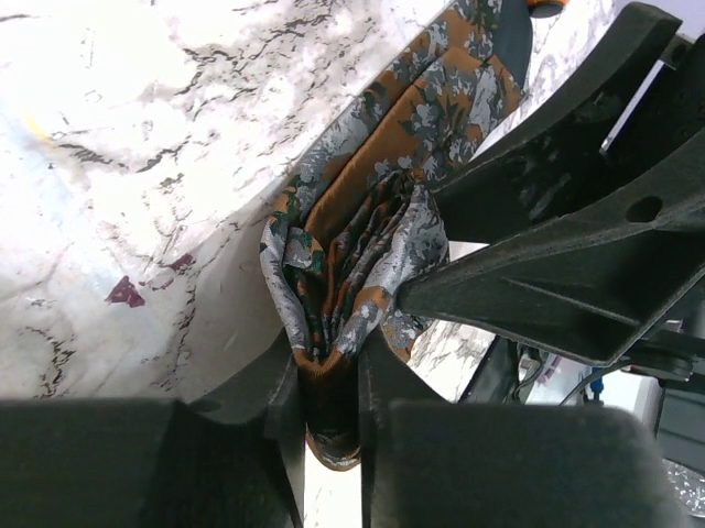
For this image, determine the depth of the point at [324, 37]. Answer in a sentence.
The distance from the camera to the point at [324, 37] is 5.8in.
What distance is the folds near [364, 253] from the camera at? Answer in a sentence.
By my estimate, the folds near [364, 253] are 5.8in from the camera.
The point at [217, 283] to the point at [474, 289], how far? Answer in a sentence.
Measured in 3D, the distance from the point at [217, 283] to the point at [474, 289] is 3.3in.
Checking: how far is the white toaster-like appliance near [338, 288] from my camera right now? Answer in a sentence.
No white toaster-like appliance in view, so I can't say.
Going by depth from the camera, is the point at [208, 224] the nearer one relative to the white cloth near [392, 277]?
No white cloth in view, so I can't say.
